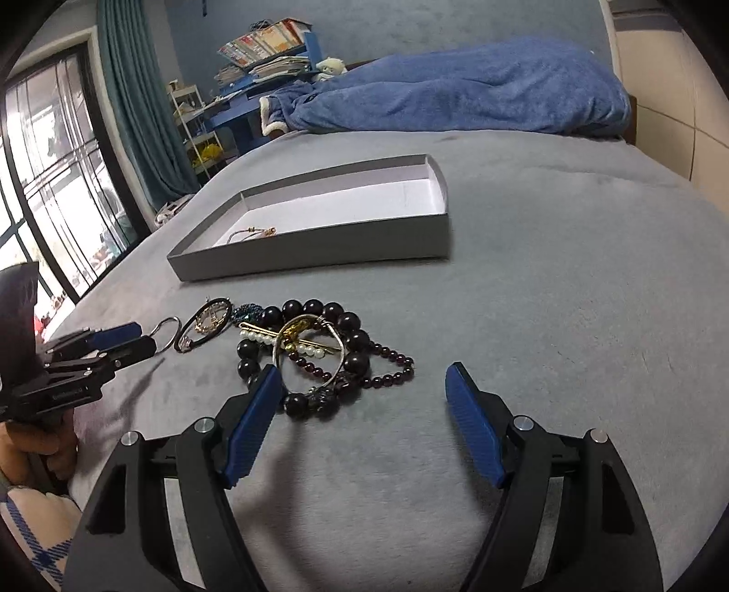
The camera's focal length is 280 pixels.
which is nearer, the surface at (310, 202) or the surface at (559, 335)
Answer: surface at (559, 335)
Depth estimate for the surface at (169, 447), please. I need it in cm.
Answer: 6.5
What's the as-the-crow-flies distance from the surface at (540, 224) to the surface at (304, 314) in cm?
Answer: 23.1
